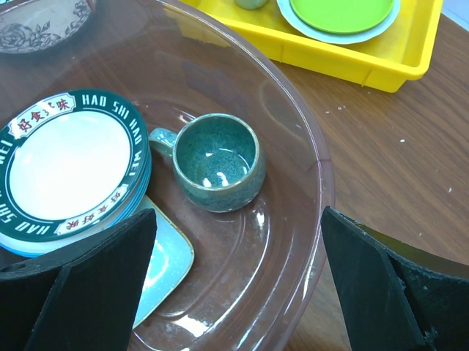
### Is the yellow tray @ x=382, y=62 closer to the left or right edge of the photo?
right

### If the lime-green plate @ x=333, y=16 were slid straight up to the top edge of the photo, would it still be in the right half?
yes

### If the lime-green plate @ x=333, y=16 were pushed to the left in the image, would it end up nearer the photo's centre?
yes

### Starting from the middle of the photo, should the arm slide right or left to touch the yellow tray @ x=382, y=62?
right

